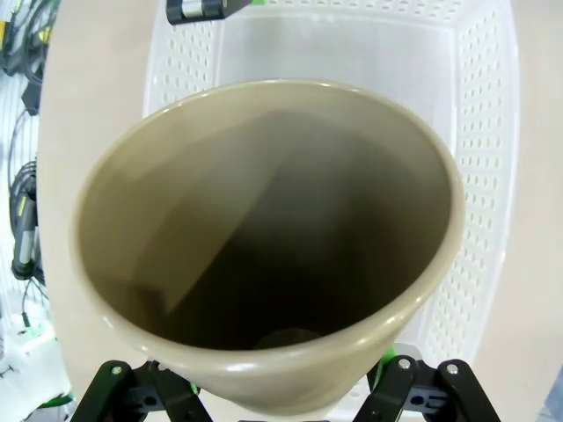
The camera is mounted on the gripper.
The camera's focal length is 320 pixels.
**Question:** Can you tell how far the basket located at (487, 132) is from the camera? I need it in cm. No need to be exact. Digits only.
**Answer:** 16

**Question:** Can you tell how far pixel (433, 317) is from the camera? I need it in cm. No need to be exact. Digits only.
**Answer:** 23

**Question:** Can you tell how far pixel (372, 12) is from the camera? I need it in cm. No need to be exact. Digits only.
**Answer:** 20

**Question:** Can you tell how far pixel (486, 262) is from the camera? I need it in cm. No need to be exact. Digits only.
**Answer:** 15

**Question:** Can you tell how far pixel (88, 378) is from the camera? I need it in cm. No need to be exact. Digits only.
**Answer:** 32

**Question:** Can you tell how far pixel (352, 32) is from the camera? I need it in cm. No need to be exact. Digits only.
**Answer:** 21

